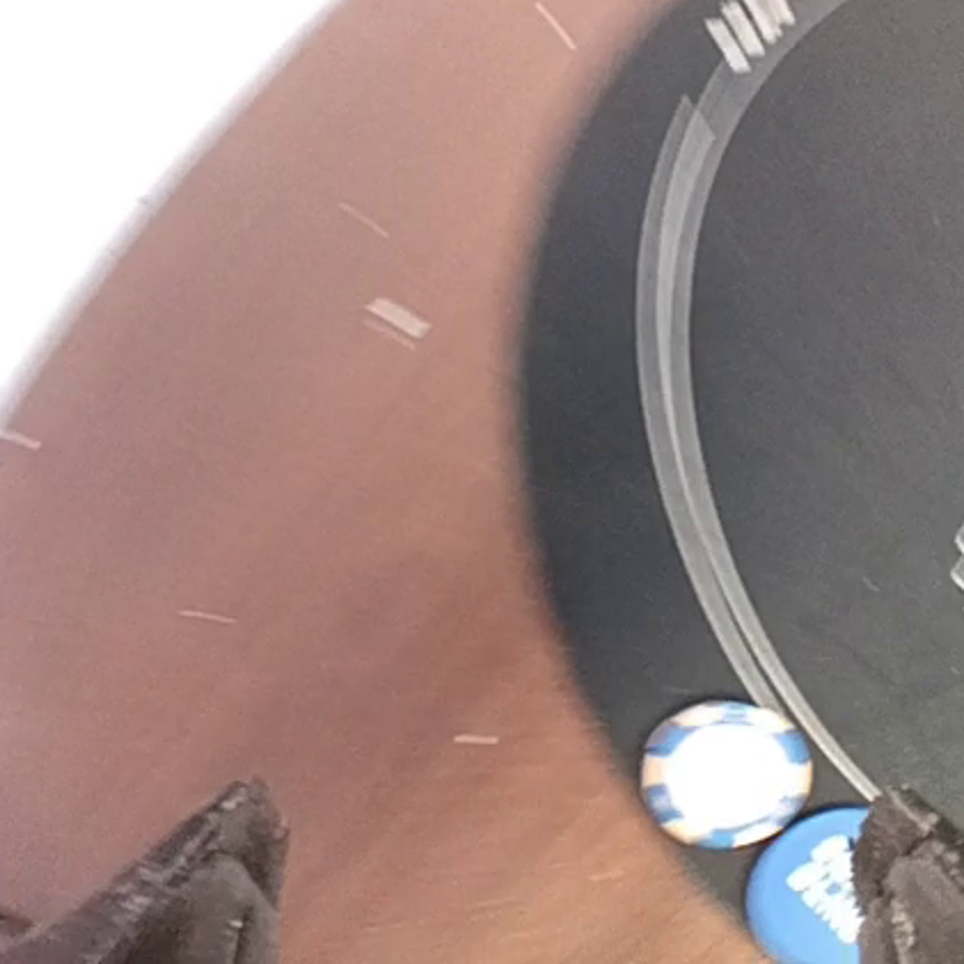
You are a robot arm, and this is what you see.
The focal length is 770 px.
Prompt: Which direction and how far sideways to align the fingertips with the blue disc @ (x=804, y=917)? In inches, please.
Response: Right by 2.6 inches

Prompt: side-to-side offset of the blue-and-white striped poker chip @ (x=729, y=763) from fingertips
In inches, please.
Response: Right by 1.7 inches

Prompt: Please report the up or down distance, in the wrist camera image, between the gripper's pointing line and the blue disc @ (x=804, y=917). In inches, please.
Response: Down by 4.2 inches

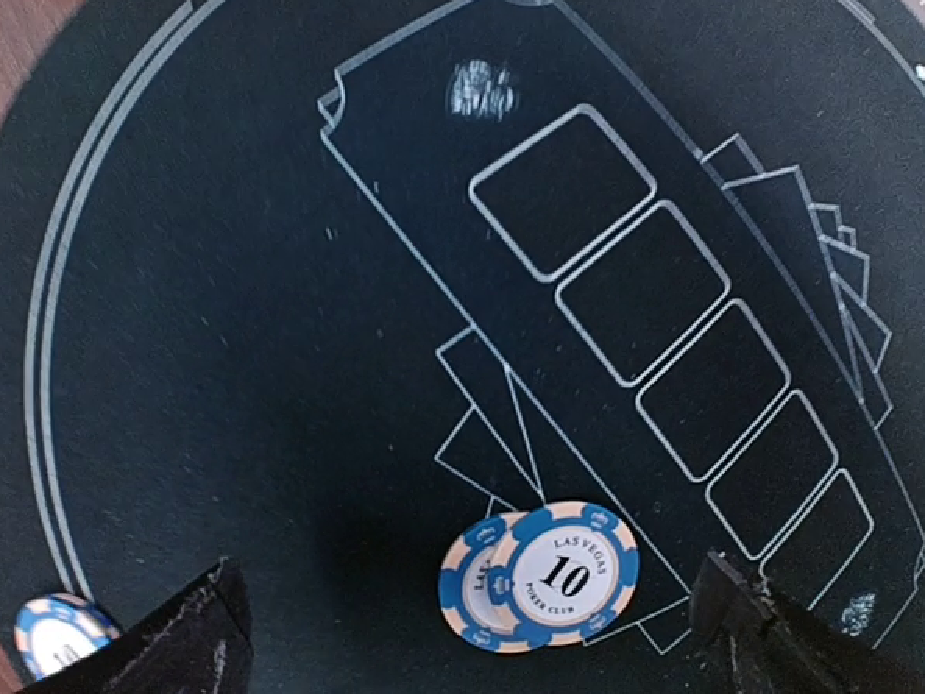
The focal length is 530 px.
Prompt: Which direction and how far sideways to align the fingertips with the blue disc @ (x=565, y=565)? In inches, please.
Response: Right by 0.9 inches

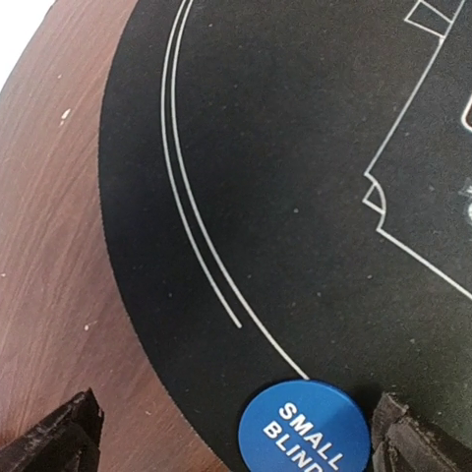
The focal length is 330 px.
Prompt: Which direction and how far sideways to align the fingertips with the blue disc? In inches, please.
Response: Right by 0.9 inches

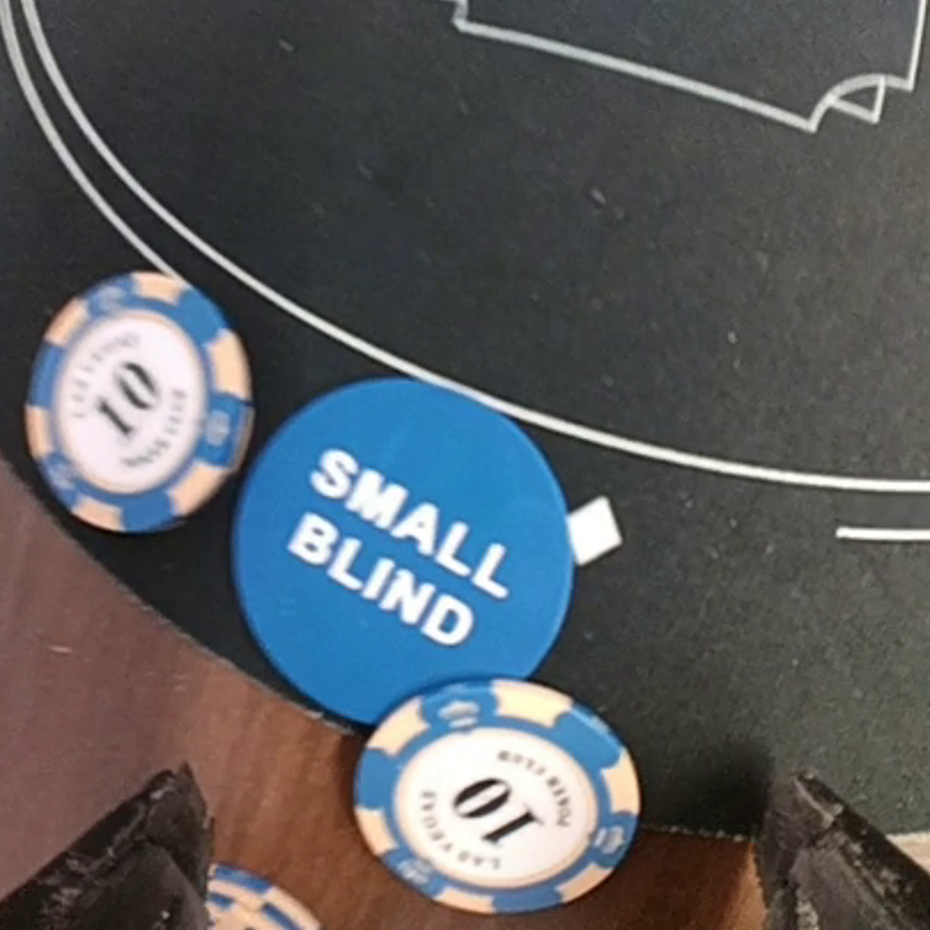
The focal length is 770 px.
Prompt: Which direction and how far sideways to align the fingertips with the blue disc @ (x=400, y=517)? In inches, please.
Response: Left by 0.5 inches

